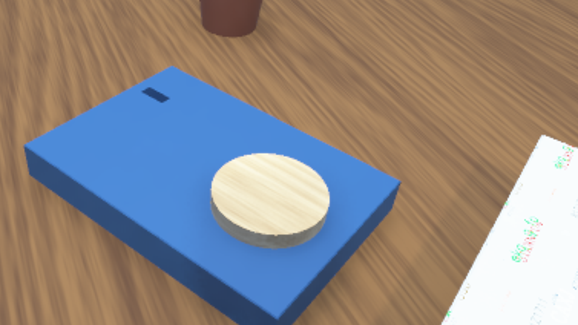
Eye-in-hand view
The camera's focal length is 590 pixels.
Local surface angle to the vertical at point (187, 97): 90°
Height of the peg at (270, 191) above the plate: 8 mm
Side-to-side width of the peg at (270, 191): 47 mm
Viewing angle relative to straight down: 51°
